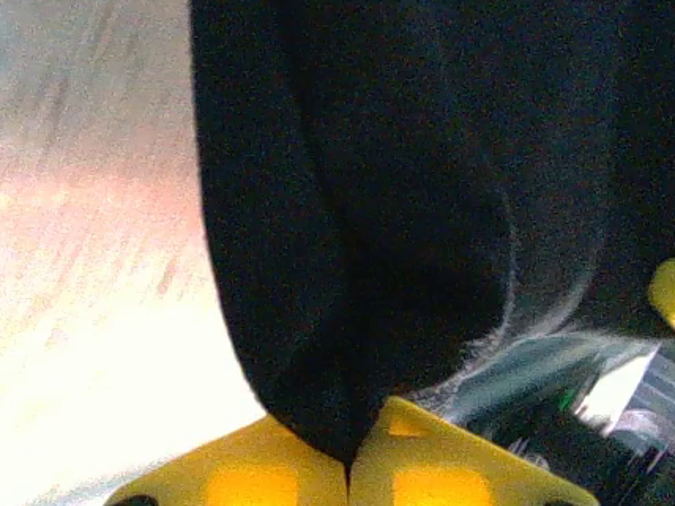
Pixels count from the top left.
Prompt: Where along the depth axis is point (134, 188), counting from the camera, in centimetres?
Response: About 13.8 centimetres.

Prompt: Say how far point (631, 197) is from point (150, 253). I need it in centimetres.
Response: 17.2 centimetres

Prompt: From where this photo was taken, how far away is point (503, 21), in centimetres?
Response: About 18.3 centimetres from the camera.

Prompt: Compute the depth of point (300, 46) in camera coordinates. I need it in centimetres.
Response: I'd estimate 13.6 centimetres.

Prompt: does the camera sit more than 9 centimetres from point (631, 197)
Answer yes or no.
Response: yes

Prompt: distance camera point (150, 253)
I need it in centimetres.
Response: Somewhere near 15.0 centimetres.

